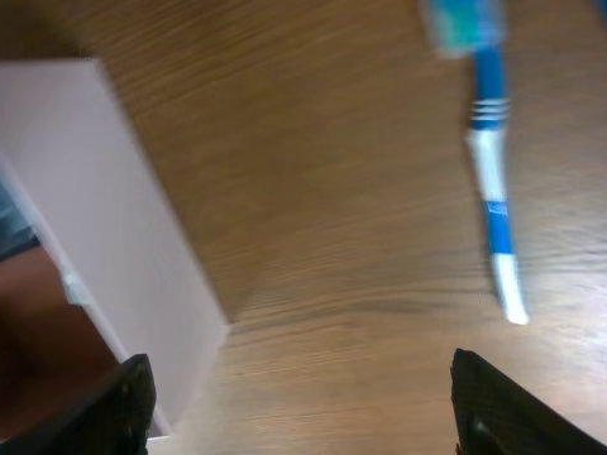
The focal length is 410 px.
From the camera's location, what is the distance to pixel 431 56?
0.20 metres

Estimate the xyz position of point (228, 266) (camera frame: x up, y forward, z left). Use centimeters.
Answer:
(-2.6, 27.1, 5.0)

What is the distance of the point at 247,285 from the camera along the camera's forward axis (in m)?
0.27

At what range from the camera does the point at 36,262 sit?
298mm

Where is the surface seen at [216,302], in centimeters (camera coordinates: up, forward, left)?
(-5.2, 28.4, 6.0)

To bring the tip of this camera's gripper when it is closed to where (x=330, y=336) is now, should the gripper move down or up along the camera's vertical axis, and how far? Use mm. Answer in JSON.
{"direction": "down", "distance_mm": 40}

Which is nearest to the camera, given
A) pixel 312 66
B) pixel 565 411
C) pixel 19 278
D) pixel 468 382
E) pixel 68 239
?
pixel 468 382

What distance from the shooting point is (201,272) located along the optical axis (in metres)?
0.28

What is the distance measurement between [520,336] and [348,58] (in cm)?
19.4

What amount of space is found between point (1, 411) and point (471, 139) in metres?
0.37

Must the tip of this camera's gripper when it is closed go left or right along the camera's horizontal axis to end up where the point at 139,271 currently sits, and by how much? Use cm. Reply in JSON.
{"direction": "left", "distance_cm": 8.8}

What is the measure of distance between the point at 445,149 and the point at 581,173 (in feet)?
0.22

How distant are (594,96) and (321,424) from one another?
0.27 m

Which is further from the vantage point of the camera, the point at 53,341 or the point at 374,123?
the point at 53,341

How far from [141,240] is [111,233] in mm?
23

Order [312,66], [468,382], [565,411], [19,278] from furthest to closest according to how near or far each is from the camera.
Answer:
1. [19,278]
2. [565,411]
3. [312,66]
4. [468,382]

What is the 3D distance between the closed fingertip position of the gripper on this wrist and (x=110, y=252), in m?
0.15

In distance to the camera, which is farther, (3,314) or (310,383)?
(3,314)

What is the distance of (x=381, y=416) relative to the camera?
0.986 feet

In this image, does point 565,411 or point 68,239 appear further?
point 565,411

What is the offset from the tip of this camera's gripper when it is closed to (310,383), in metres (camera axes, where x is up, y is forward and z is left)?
(-0.079, 0.205, -0.008)

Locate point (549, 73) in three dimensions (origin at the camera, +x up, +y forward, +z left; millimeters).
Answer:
(72, 195, -116)

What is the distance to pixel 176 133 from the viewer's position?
0.24m

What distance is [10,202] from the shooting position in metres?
0.23

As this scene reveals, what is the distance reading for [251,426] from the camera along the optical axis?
330 millimetres

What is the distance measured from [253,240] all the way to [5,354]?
0.783 ft

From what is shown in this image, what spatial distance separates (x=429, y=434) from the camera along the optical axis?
0.30 metres
